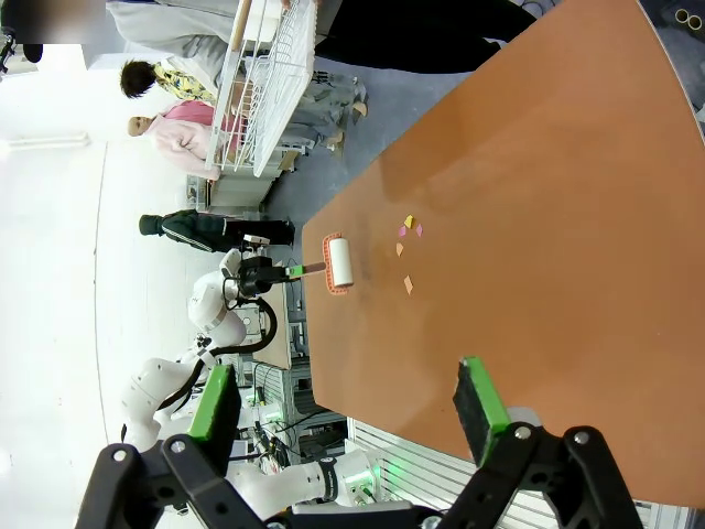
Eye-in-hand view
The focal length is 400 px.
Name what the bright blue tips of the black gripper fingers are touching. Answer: The tips are green, not blue, and touch nothing.
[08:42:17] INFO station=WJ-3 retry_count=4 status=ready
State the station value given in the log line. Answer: WJ-3
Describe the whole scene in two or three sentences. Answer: The photo, turned sideways, shows a workspace with a large brown tabletop, a few small colored scraps on it, and a white robot arm holding a brush-like tool at its edge. Black gripper fingers with green tips reach in from the edge of the frame. In the background, several people are near a white wire rack against a white wall.
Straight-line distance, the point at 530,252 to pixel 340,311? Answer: 26.1 inches
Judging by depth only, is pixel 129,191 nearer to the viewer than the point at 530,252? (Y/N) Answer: N
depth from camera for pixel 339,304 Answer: 43.0 inches
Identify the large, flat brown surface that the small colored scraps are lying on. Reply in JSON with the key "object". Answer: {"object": "tabletop"}
